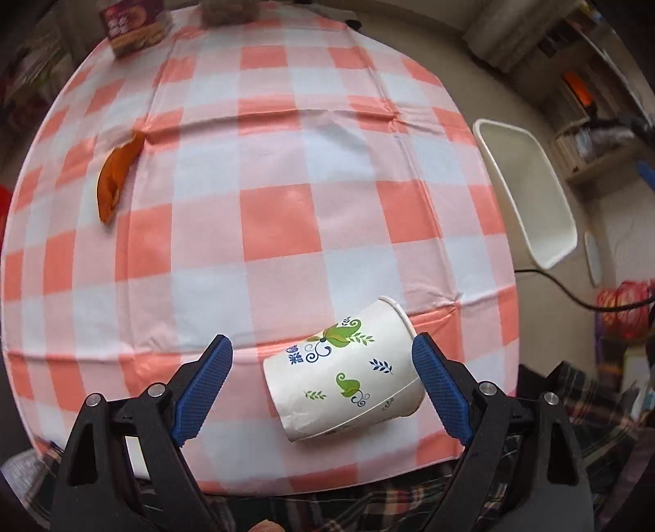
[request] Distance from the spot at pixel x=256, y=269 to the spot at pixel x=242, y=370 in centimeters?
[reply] about 7cm
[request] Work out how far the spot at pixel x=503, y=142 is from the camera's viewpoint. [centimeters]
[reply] about 30cm
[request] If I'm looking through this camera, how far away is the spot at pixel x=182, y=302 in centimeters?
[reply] about 16cm
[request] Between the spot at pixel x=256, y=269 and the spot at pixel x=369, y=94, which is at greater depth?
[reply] the spot at pixel x=369, y=94
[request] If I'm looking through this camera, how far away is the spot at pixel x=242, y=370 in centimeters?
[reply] about 16cm
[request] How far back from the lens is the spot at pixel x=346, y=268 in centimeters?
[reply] about 18cm
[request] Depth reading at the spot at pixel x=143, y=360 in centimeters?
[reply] about 14cm
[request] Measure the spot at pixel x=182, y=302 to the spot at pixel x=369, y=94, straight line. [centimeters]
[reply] about 27cm
